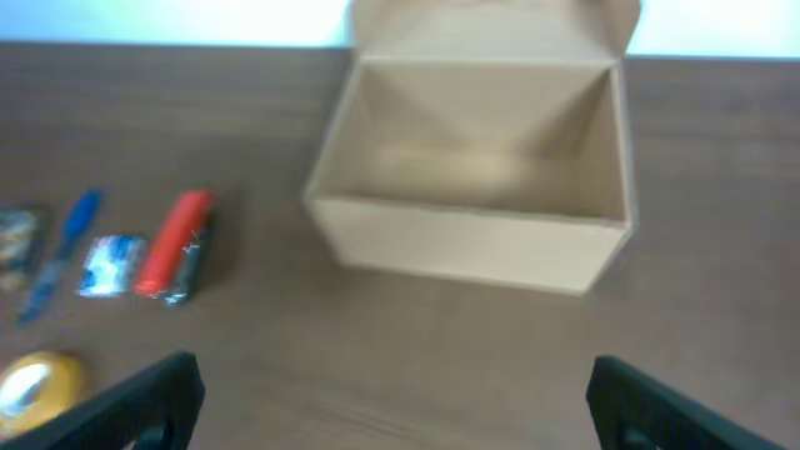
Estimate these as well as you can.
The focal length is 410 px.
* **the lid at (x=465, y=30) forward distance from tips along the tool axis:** 0.286m
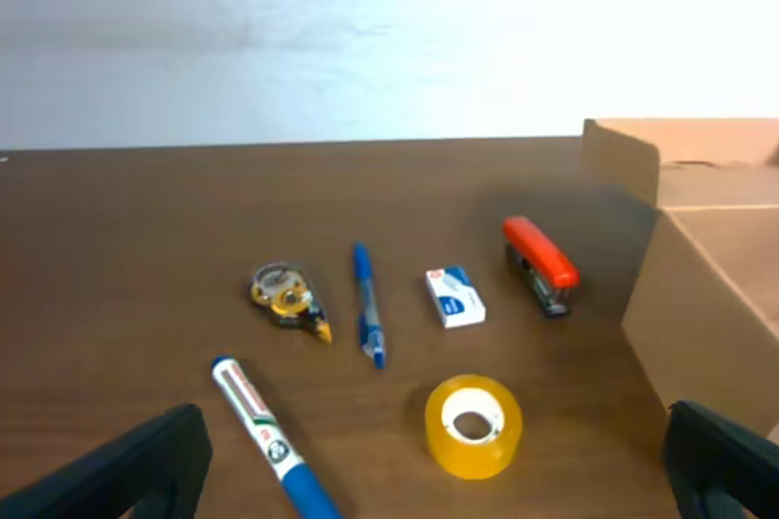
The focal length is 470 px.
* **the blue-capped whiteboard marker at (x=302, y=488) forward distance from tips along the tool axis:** 0.089m
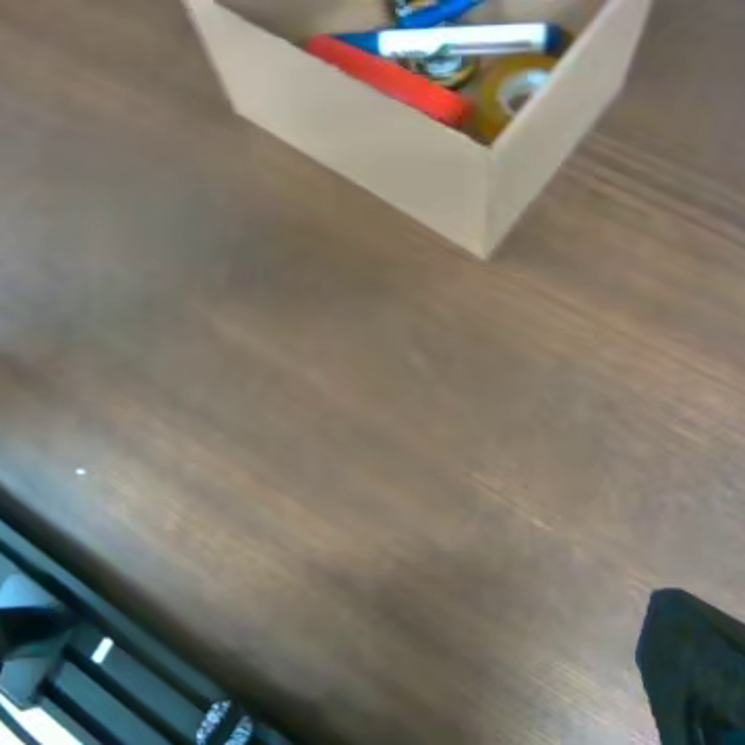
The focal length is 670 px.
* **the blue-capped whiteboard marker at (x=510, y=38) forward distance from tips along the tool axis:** 0.346m
